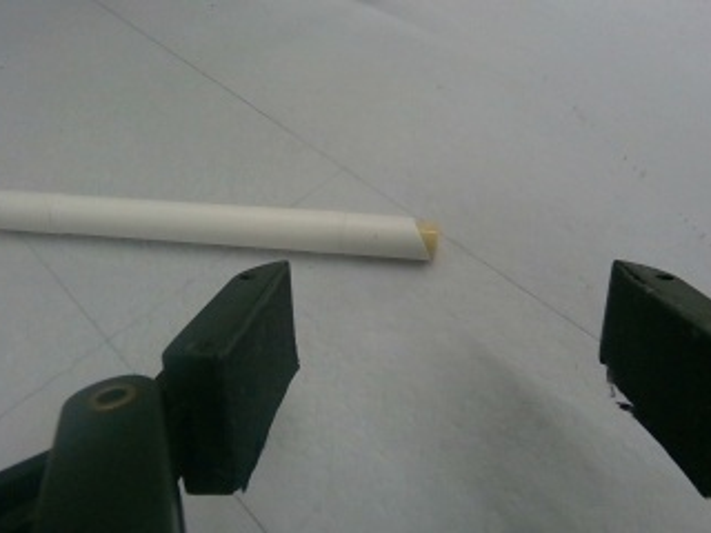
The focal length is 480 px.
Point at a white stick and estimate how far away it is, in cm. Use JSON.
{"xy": [329, 232], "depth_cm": 14.7}
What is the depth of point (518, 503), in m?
0.115
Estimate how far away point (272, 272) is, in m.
0.093
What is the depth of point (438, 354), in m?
0.136
